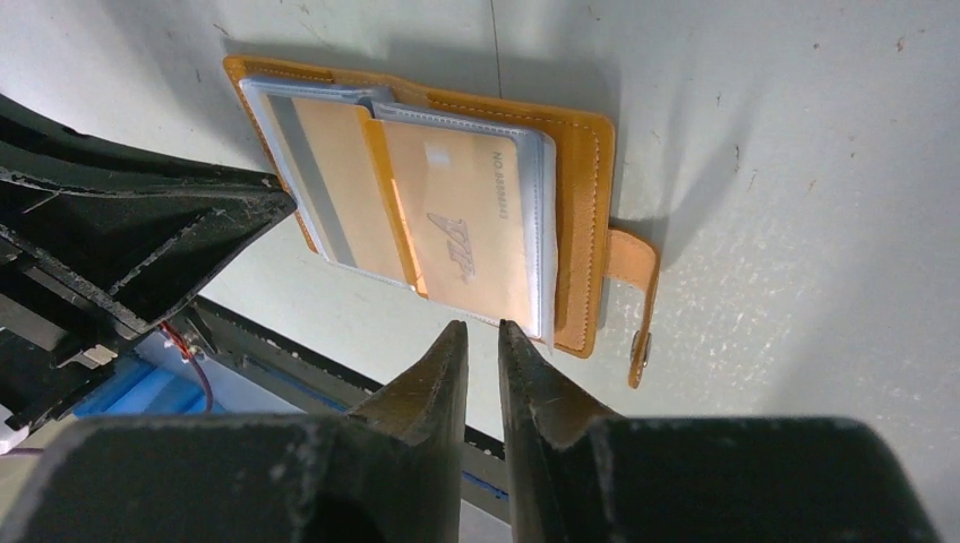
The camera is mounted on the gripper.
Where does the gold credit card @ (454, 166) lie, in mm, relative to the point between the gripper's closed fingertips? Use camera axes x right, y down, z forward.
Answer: (-9, -51, 6)
